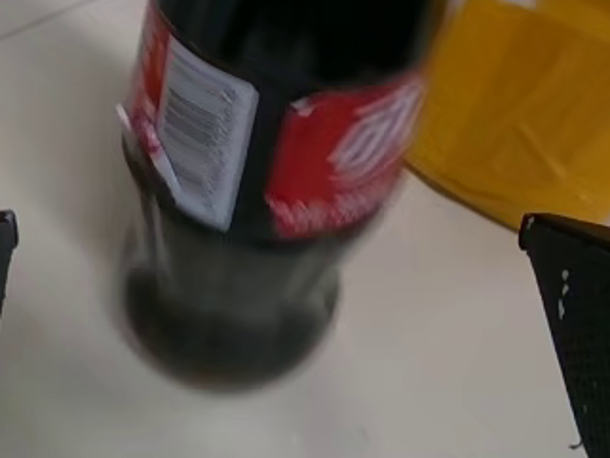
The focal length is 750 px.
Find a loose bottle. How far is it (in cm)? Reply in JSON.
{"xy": [297, 4], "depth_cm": 11.7}
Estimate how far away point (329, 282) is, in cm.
21.4
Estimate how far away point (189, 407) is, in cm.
18.7
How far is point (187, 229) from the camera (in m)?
0.158
